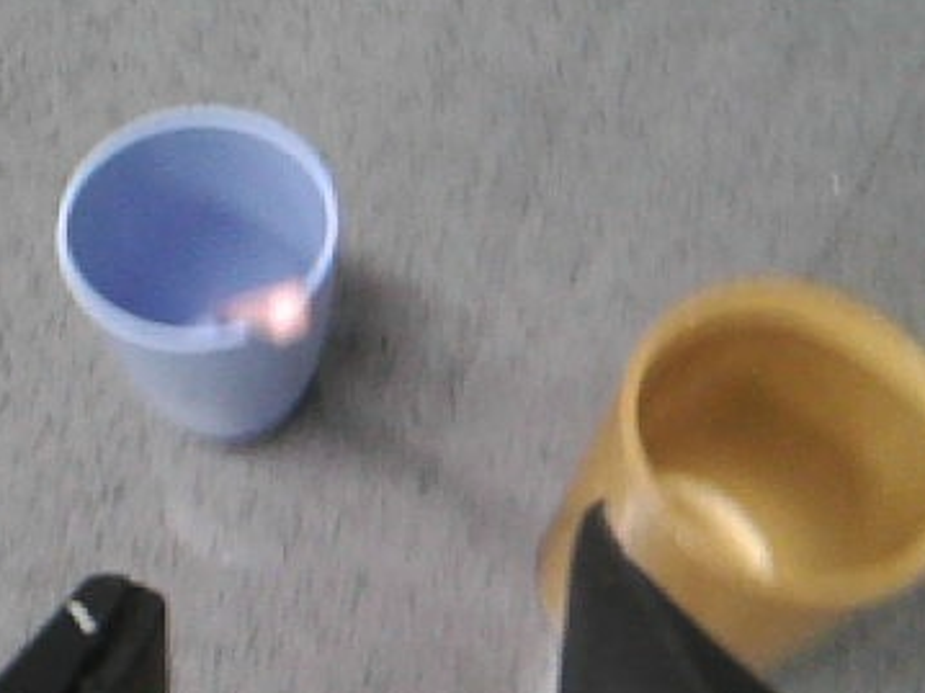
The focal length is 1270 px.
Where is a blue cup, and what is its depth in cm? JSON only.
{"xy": [204, 204], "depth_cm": 40.0}
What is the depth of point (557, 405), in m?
0.443
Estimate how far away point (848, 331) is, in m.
0.313
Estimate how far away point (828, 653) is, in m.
0.403
